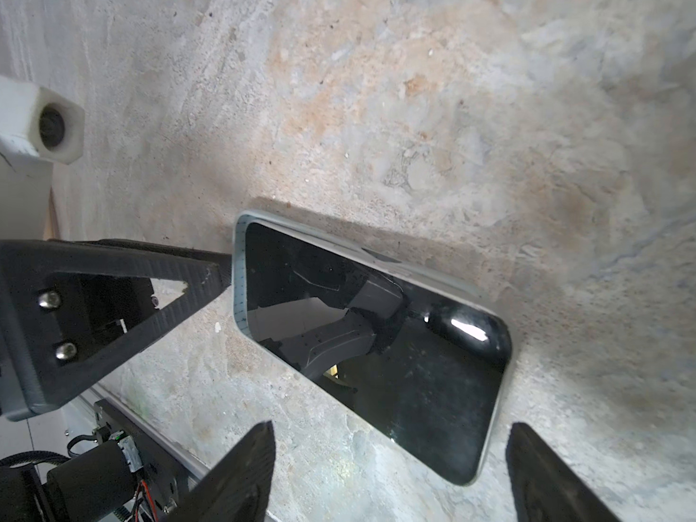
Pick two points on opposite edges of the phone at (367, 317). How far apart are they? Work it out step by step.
Actual size ≈ 15.9 cm
Edges: (236, 223), (496, 409)
Size in the image = √((496 - 236)² + (409 - 223)²) = 320 px
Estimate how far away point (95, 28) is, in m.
0.262
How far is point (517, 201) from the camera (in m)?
0.113
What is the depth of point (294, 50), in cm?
15.6
